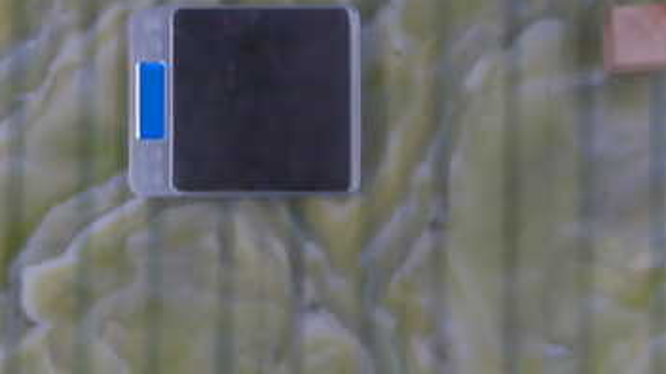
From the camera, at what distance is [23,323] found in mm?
503

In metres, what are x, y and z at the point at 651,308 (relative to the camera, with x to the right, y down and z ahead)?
(0.176, 0.067, 0.462)

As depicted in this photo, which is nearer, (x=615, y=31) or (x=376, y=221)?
(x=615, y=31)

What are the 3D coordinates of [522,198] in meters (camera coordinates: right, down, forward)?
(0.106, 0.006, 0.472)

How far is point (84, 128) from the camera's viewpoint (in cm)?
50.2

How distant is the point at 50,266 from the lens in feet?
1.648

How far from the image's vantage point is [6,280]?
505 mm

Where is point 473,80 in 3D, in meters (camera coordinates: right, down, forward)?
(0.079, -0.060, 0.477)

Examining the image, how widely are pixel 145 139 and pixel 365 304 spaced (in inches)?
6.04

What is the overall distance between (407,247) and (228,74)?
5.40 inches

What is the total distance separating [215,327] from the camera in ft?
1.609

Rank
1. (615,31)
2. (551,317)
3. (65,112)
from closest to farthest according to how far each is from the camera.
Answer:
(615,31) → (551,317) → (65,112)

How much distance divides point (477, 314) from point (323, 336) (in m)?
0.087

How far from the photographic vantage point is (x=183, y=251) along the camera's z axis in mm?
494

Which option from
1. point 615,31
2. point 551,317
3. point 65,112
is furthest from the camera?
point 65,112

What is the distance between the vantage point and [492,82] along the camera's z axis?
0.475 meters

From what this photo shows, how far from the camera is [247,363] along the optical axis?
1.600 ft

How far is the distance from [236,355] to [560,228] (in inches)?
7.71

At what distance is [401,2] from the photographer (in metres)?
0.482

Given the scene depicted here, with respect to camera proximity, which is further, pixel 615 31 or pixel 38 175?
pixel 38 175

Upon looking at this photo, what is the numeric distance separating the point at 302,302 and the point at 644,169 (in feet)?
0.672

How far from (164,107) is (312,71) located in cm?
8.5
